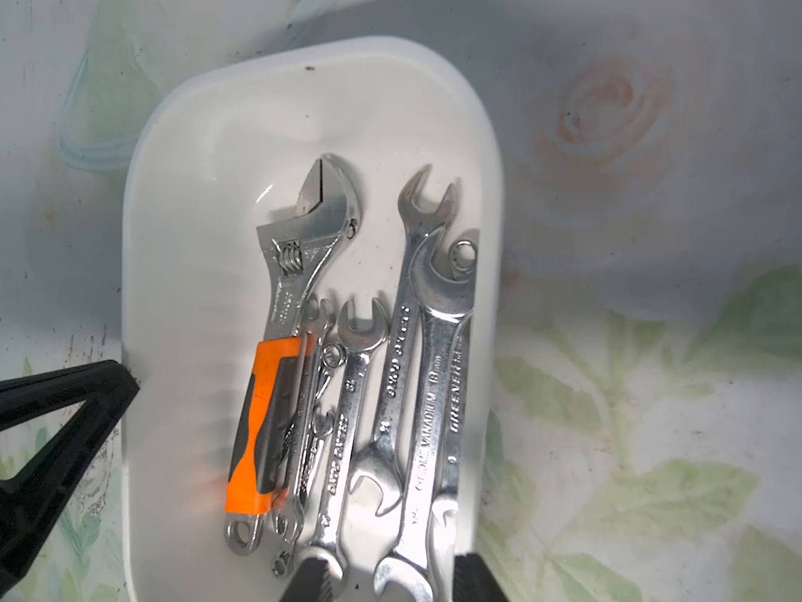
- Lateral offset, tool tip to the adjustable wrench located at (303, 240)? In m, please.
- 0.039 metres to the left
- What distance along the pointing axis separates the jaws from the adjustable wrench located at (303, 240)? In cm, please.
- 14.7 centimetres
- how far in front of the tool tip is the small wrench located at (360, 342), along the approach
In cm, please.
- 11.5 centimetres
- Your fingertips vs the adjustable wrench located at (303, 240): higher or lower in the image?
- lower
